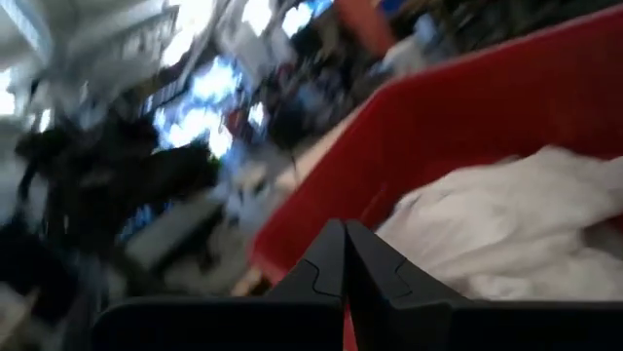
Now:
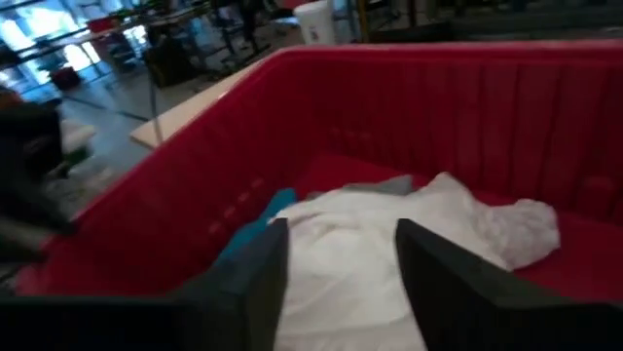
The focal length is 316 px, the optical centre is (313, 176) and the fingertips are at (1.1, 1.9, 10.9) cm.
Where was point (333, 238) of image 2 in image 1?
[447, 200]
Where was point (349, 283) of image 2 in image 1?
[463, 224]
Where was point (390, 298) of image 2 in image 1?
[499, 228]
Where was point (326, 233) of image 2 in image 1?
[441, 198]
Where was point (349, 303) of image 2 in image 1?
[466, 237]
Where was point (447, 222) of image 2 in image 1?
[545, 174]
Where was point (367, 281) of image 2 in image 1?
[477, 220]
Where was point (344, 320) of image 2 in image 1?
[465, 247]
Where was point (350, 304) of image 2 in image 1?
[467, 238]
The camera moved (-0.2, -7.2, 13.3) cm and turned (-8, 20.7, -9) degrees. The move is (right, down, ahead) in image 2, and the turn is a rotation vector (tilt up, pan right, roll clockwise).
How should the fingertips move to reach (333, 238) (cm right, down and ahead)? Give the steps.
Match in image 1: (447, 200)
Lens distortion: small
Without the rotation = (447, 200) rotated by (8, -20.7, 9) degrees = (324, 166)
Disparity in y = 166 - 238 = -72 px
Pixels from centre = 166 - 176 = -10 px
Depth = (focal length × move down - pixels from centre × move ahead) / disparity = (316 × (-7.2) - (-10) × 13.3) / (-72) = (-2275.2 - (-133)) / (-72) = -2142.2 / (-72) = 29.8 cm
Right of the camera = (x - centre x) × depth / focal length = (333 - 313) × 29.8 / 316 = 1.9 cm
Down from the camera = (y - centre y) × depth / focal length = (238 - 176) × 29.8 / 316 = 5.8 cm
From the fingertips = (right, down, depth) - fingertips = (1.9, 5.8, 29.8) - (1.1, 1.9, 10.9) = (0.8, 3.9, 18.9) cm
Between the fingers? no
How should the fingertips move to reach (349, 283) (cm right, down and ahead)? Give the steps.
Match in image 1: (463, 224)
Lens distortion: small
Without the rotation = (463, 224) rotated by (8, -20.7, 9) degrees = (333, 189)
Disparity in y = 189 - 283 = -94 px
Pixels from centre = 189 - 176 = 13 px
Depth = (focal length × move down - pixels from centre × move ahead) / disparity = (316 × (-7.2) - 13 × 13.3) / (-94) = (-2275.2 - 172.9) / (-94) = -2448.1 / (-94) = 26.0 cm
Right of the camera = (x - centre x) × depth / focal length = (349 - 313) × 26.0 / 316 = 3.0 cm
Down from the camera = (y - centre y) × depth / focal length = (283 - 176) × 26.0 / 316 = 8.8 cm
From the fingertips = (right, down, depth) - fingertips = (3.0, 8.8, 26.0) - (1.1, 1.9, 10.9) = (1.9, 6.9, 15.1) cm
Between the fingers? no
